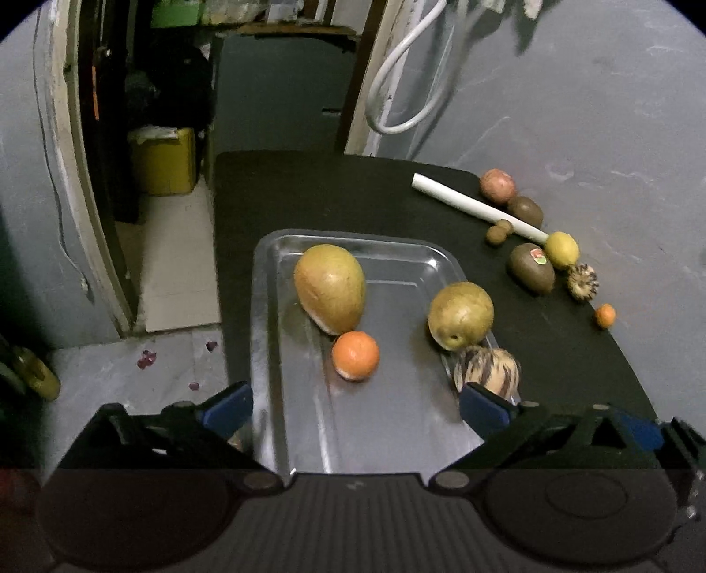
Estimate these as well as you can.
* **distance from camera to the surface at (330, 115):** 1014 millimetres.
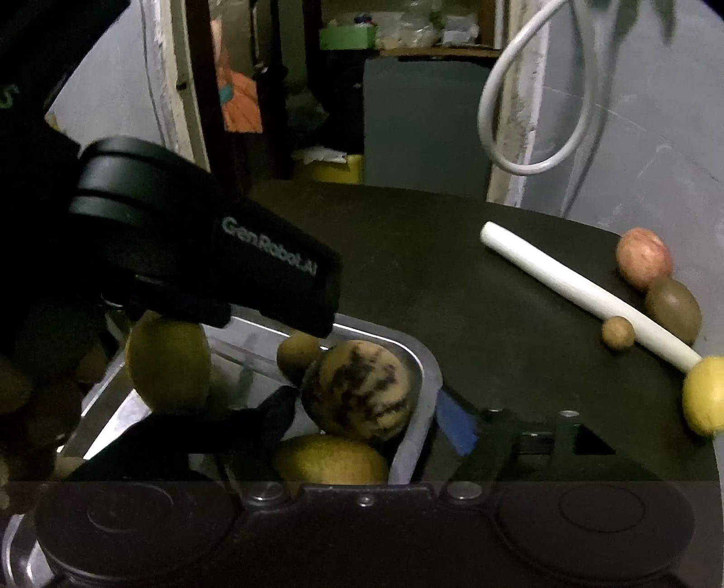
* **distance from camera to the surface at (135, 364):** 149 millimetres.
